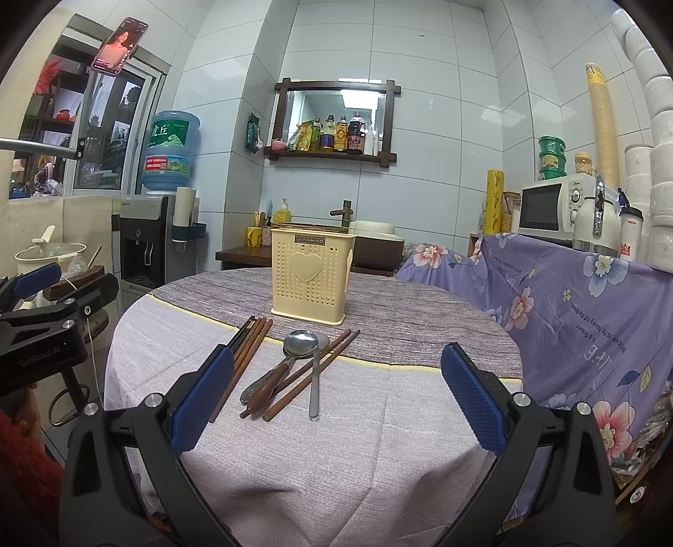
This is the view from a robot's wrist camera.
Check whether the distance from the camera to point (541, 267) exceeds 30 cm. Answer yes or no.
yes

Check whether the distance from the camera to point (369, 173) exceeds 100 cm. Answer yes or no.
yes

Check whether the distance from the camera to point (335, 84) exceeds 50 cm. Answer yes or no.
yes

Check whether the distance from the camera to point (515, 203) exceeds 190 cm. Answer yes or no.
no

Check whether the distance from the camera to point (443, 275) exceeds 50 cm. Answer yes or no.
yes

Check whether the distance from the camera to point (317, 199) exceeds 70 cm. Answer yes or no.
yes

